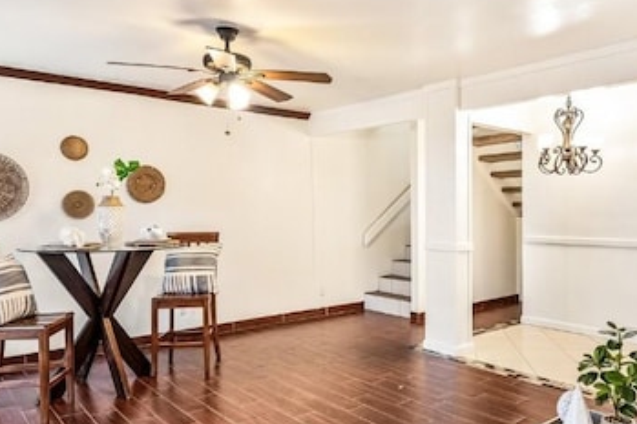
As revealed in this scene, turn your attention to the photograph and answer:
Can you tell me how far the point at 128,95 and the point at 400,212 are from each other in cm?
347

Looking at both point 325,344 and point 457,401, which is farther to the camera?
point 325,344

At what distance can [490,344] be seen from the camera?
475 cm

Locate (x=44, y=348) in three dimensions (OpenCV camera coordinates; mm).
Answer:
(-1561, 795, 3424)

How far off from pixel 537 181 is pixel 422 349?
2.23 metres

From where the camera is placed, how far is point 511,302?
6.72 m

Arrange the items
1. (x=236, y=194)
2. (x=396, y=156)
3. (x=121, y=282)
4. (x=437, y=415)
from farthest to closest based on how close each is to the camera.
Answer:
(x=396, y=156) → (x=236, y=194) → (x=121, y=282) → (x=437, y=415)

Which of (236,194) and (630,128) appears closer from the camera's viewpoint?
(630,128)

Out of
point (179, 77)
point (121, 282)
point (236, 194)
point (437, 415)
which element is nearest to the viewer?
point (437, 415)

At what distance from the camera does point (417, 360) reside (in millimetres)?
4358

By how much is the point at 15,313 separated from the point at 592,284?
4684 millimetres

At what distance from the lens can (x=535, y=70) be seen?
3.89 meters

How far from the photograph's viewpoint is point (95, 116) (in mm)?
5061

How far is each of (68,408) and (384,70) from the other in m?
3.19

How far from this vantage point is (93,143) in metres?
5.05

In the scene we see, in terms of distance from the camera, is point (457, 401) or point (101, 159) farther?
point (101, 159)

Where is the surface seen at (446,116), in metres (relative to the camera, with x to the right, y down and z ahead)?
(1.11, -0.82, 4.53)

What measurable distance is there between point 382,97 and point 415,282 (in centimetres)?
203

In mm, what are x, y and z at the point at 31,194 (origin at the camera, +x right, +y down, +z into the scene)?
(-2270, -137, 4783)

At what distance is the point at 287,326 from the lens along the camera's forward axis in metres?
5.92

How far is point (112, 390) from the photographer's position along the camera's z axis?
4010 mm

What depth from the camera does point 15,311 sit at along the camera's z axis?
3585mm

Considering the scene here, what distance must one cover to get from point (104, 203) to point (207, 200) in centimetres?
153
